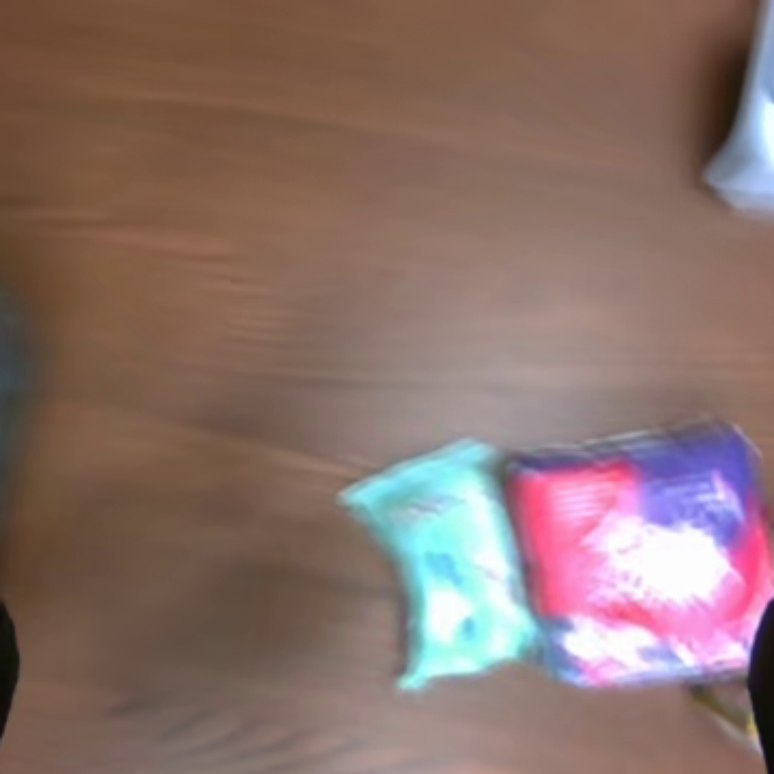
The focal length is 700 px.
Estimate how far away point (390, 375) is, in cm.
43.5
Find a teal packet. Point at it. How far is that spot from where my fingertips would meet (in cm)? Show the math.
Where the fingertips would meet: pixel (363, 637), depth ≈ 9.5 cm
Teal packet: pixel (433, 512), depth ≈ 40.2 cm
Forward = object depth - fingertip depth = 40.2 - 9.5 = 30.7 cm
Right of the fingertips ≈ 3.7 cm
Down from the fingertips ≈ 3.7 cm
Straight-line distance = √(forward² + right² + down²) = √(30.7² + 3.7² + 3.7²) = 31.1 cm
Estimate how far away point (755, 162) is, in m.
0.406
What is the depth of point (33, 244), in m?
0.437
